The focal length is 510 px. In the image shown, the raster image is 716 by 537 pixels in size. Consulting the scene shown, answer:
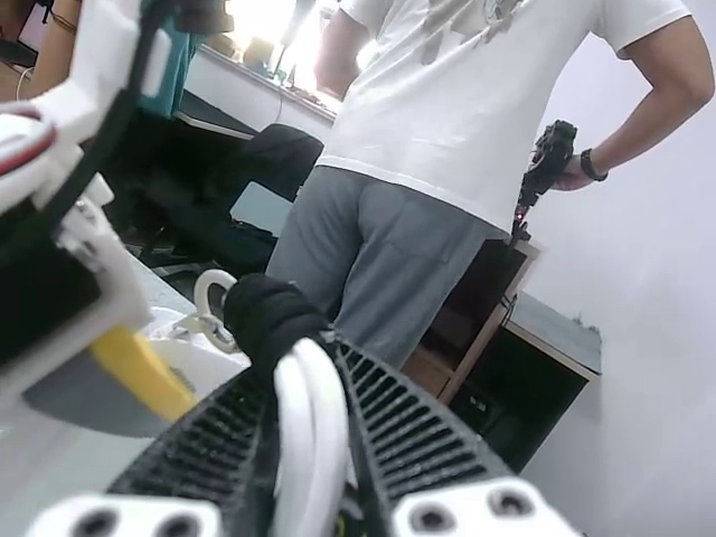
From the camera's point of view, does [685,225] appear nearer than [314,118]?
Yes

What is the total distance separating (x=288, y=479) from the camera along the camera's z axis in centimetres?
9.5

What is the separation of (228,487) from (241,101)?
2.26 meters

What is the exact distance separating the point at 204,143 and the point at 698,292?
1.63 meters

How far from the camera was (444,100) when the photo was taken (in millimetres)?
763

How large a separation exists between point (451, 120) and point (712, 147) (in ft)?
4.04

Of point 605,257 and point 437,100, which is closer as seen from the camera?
point 437,100

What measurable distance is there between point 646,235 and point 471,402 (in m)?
0.79

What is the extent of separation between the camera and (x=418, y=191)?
773 millimetres

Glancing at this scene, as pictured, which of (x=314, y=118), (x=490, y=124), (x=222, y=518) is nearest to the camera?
(x=222, y=518)

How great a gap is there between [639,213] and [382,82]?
47.08 inches

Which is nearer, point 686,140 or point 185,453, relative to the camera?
point 185,453

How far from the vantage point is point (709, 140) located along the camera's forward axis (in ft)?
5.06

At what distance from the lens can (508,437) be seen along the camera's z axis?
137.8 centimetres

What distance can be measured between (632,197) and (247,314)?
70.31 inches

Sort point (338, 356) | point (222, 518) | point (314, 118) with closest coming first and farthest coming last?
point (222, 518) < point (338, 356) < point (314, 118)

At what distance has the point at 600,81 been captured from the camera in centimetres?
171.3

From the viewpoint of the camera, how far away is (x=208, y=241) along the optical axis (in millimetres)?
1644

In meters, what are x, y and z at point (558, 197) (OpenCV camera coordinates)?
(0.709, -0.227, 1.738)

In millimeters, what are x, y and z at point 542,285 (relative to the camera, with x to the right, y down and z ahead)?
(654, 76, 1743)

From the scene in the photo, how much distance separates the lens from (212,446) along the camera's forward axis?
91 millimetres

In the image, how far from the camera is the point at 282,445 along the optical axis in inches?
3.88

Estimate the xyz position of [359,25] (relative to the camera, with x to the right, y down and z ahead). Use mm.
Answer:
(14, -389, 831)
